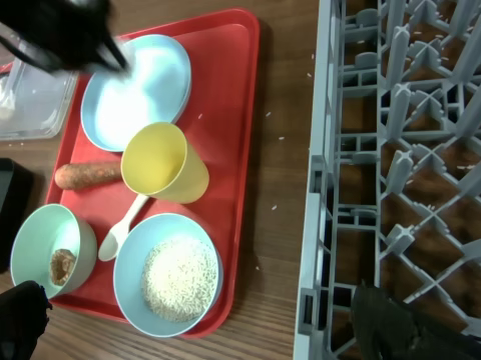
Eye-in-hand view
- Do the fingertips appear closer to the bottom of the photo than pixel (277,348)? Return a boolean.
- False
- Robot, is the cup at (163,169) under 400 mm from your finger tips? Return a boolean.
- True
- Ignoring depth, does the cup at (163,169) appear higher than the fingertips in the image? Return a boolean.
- True
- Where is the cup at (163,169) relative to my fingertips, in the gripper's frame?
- 40 mm left, then 72 mm down, then 270 mm forward
